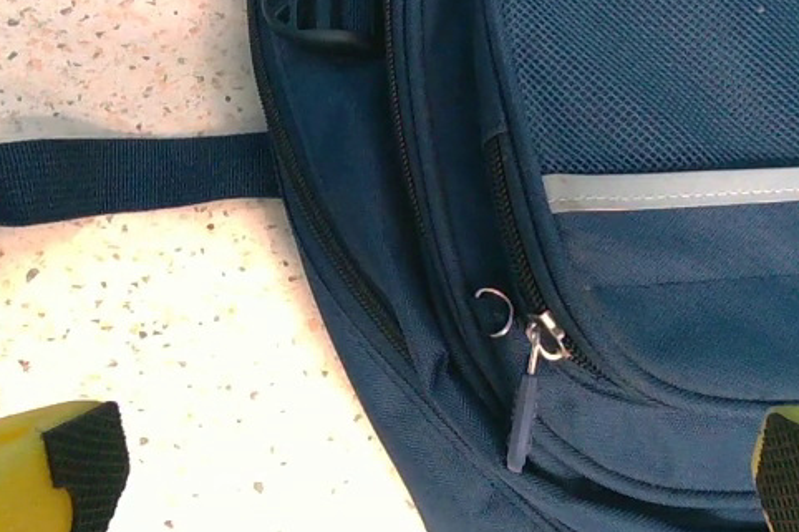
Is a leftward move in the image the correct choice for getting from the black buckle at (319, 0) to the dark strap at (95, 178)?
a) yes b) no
a)
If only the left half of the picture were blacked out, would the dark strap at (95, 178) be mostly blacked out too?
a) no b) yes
b)
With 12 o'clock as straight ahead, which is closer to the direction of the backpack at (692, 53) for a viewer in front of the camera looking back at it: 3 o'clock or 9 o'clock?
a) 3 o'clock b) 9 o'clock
b)
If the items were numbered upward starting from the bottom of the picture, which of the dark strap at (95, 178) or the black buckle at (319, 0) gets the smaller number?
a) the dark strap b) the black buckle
a)
